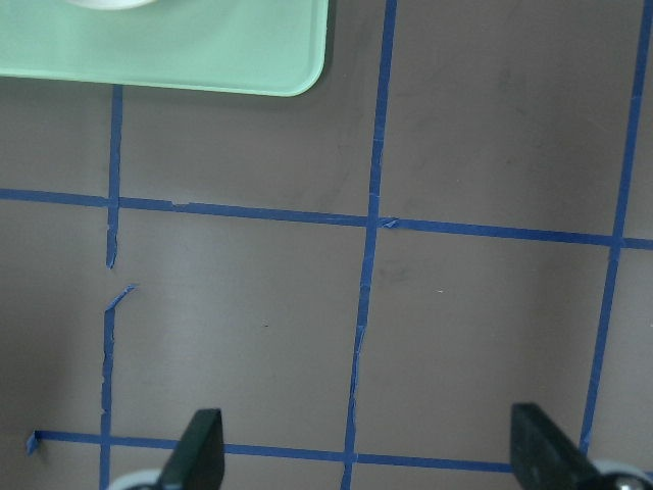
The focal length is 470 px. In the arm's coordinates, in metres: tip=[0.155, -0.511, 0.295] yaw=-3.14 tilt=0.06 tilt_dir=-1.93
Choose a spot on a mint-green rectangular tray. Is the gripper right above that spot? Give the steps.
Mint-green rectangular tray: pixel (248, 46)
Spot straight below the gripper: (338, 291)
Offset right in the picture ≈ -0.076 m
Offset up in the picture ≈ 0.225 m
Picture right, in the arm's axes = (cos(yaw), sin(yaw)) = (cos(-3.14), sin(-3.14)) = (-1.000, -0.002)
Picture up, in the arm's axes = (-sin(yaw), cos(yaw)) = (0.002, -1.000)
Move = offset right × picture right + offset up × picture up = -0.076 × (-1.000, -0.002) + 0.225 × (0.002, -1.000) = (0.076, -0.225) m
New position = tip + move = (0.155, -0.511) + (0.076, -0.225) = (0.231, -0.736) m
Length of the move = √(0.076² + (-0.225)²) = 0.237 m
Lined up (within 0.02 m)? 0.237 ≥ 0.02, so no
